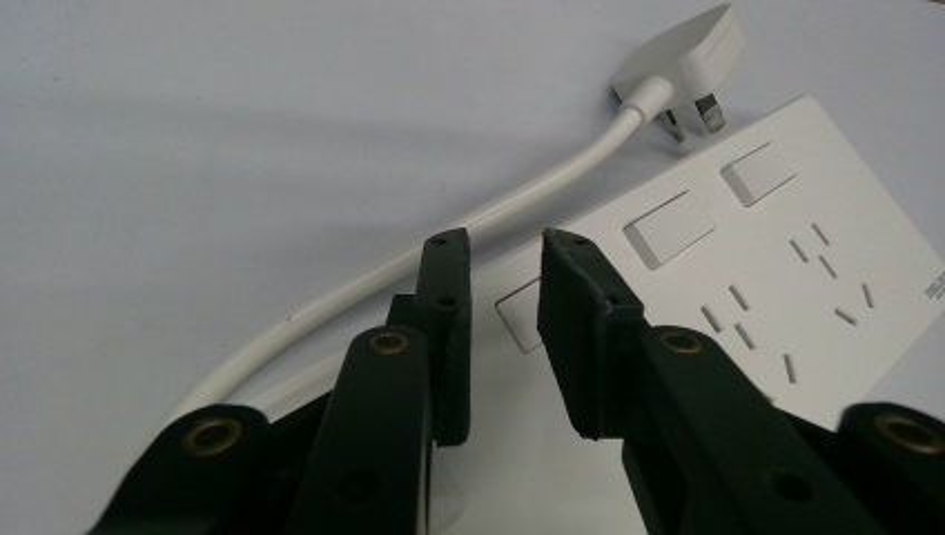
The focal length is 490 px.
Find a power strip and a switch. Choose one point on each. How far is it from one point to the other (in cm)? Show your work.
Power strip: pixel (767, 277), depth ≈ 13.9 cm
Switch: pixel (667, 226), depth ≈ 13.4 cm
Difference in the image plane ≈ 3.4 cm
Depth difference = 13.9 - 13.4 = 0.5 cm
Total distance = sqrt(difference in the image plane^2 + depth difference^2) = sqrt(3.4^2 + 0.5^2) = 3.4 cm
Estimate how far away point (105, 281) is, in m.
0.117
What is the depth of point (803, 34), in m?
0.222
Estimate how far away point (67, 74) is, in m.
0.130
